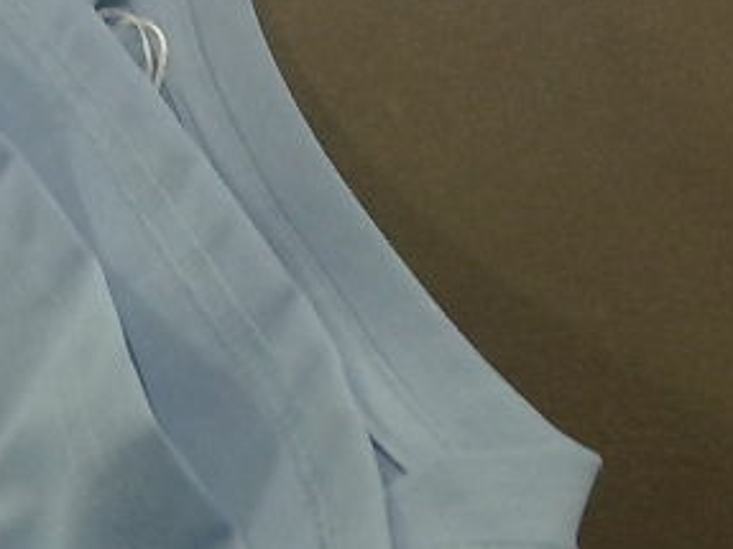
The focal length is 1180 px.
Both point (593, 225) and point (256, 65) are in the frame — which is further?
point (256, 65)

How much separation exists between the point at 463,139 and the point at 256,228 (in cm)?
4.7

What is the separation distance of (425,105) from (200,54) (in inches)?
2.10

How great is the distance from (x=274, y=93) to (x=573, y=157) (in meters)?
0.066

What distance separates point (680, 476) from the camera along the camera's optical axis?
227mm

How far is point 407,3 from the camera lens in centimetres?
26.5

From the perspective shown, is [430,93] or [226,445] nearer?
[226,445]

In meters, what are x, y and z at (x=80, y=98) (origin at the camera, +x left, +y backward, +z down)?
(0.065, -0.267, -0.041)

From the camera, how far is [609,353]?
235 millimetres

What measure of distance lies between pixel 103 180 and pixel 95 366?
0.142ft

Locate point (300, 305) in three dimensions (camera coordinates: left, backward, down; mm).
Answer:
(13, -239, 6)

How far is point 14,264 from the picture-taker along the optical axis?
258 millimetres

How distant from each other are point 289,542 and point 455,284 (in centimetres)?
6.3

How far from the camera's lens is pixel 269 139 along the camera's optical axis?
26.0 centimetres

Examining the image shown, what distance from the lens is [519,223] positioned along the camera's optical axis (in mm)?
246

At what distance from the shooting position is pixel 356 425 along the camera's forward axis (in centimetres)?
22.6

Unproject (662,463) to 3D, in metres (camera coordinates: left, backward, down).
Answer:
(-0.055, -0.228, 0.035)

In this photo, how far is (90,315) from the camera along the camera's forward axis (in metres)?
0.248

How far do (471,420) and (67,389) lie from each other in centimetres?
8.5

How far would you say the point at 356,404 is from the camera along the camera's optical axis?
0.228 m

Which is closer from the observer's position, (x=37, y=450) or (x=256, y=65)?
(x=37, y=450)
